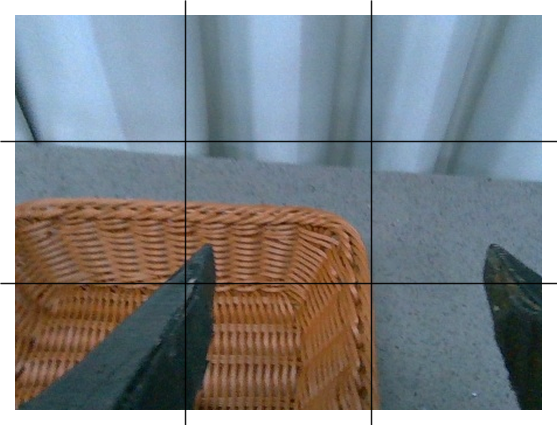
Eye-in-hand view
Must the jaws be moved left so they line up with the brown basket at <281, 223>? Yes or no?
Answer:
yes
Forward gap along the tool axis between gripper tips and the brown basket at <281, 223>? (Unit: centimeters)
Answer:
17.0
